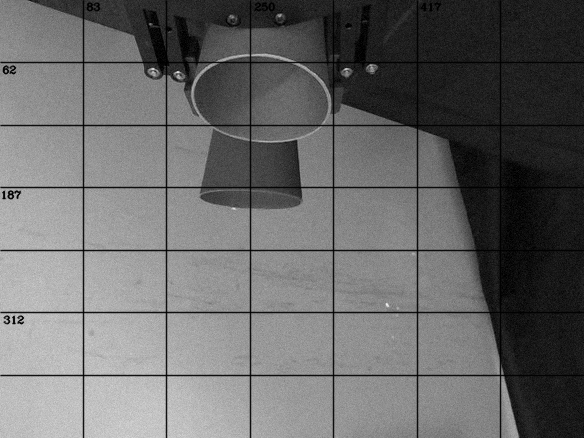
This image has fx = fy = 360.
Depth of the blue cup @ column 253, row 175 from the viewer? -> 215 millimetres
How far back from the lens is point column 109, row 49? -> 592 millimetres
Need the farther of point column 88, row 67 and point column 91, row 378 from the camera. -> Point column 88, row 67
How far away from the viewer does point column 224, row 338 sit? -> 532 millimetres
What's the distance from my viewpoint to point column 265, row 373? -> 544 millimetres
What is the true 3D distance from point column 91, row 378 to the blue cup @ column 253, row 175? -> 392 millimetres
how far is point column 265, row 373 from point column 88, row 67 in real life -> 553 millimetres
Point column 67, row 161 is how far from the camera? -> 508 millimetres
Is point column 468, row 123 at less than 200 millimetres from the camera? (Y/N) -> N
